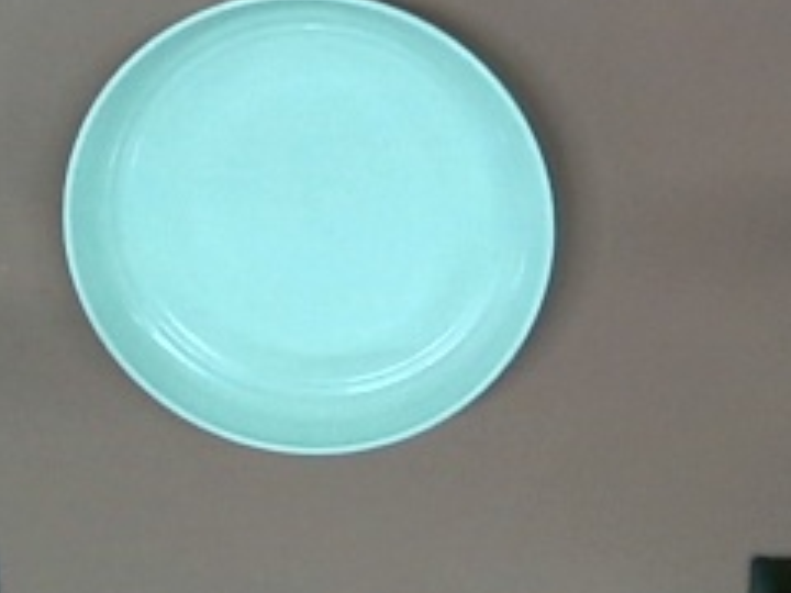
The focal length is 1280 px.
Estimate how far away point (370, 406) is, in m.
0.551
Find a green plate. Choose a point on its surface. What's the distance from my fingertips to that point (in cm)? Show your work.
Where the fingertips would meet: pixel (385, 584), depth ≈ 16.4 cm
Green plate: pixel (311, 219), depth ≈ 53.9 cm
Forward = object depth - fingertip depth = 53.9 - 16.4 = 37.5 cm
Right of the fingertips ≈ -5.6 cm
Down from the fingertips ≈ -1.8 cm
Straight-line distance = √(forward² + right² + down²) = √(37.5² + (-5.6)² + (-1.8)²) = 38.0 cm
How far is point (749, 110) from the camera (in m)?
0.525
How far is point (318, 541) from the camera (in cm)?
58.3
